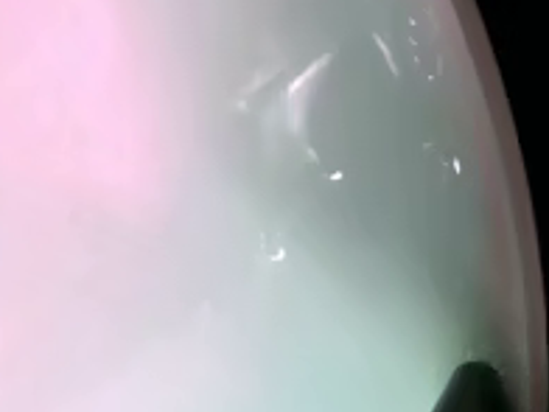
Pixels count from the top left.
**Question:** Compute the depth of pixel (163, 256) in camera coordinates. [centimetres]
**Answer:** 11.8

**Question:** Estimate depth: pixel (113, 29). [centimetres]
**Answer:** 10.8

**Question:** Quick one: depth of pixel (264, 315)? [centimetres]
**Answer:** 11.3

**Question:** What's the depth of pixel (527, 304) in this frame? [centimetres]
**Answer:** 9.5

